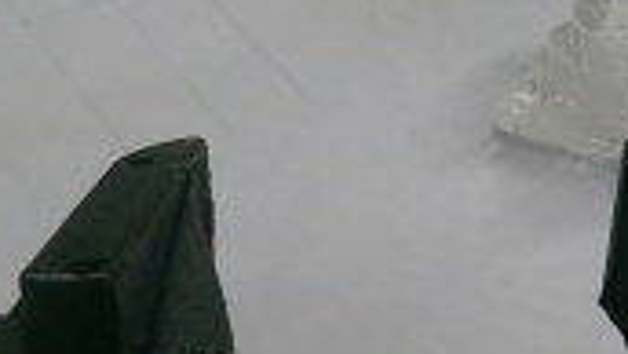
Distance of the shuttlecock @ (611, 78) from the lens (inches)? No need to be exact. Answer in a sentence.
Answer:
The z-distance from the camera to the shuttlecock @ (611, 78) is 9 in.
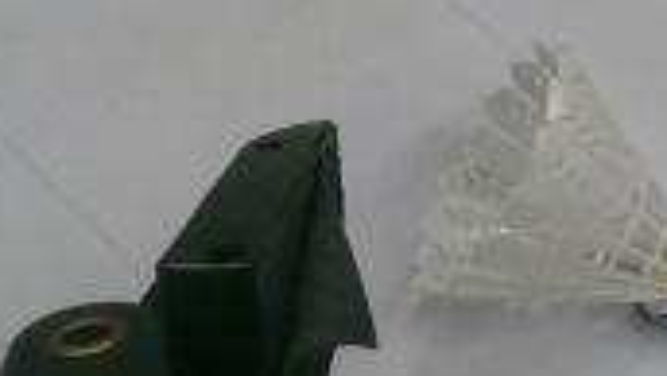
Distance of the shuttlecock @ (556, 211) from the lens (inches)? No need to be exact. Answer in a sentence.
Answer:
The z-distance from the camera to the shuttlecock @ (556, 211) is 6 in.
